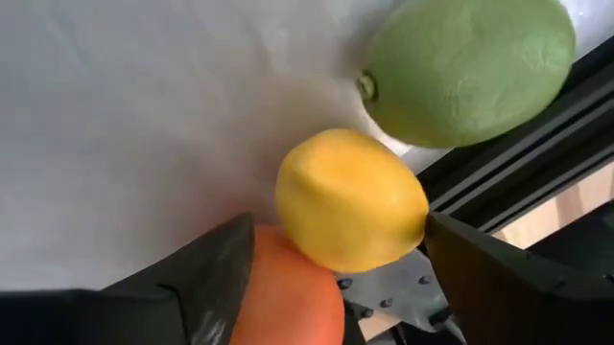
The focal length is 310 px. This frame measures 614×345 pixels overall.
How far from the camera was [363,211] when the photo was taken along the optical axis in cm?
9.4

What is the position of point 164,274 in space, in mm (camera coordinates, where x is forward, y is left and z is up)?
(64, 30, -21)

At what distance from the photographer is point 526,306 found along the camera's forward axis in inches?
2.48

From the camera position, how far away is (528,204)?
0.596ft

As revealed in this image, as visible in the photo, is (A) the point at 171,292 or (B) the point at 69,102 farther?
(B) the point at 69,102

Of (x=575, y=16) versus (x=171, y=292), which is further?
(x=575, y=16)

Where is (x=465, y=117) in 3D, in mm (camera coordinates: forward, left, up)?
(87, -44, 16)

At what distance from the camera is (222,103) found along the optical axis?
109mm

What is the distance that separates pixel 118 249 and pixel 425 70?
0.480ft

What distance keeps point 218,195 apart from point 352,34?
8.4 cm

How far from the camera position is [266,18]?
0.096 meters

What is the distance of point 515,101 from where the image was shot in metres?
0.085

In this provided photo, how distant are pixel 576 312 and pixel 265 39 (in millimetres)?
101

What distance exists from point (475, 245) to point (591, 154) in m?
0.145

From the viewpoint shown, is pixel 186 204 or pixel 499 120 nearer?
pixel 499 120

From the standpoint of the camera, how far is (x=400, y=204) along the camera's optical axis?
3.78 inches

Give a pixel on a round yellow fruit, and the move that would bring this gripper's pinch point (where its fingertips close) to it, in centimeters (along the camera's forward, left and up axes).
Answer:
[350, 199], offset (-1.5, -0.2, 1.1)

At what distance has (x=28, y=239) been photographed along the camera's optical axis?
0.408 feet
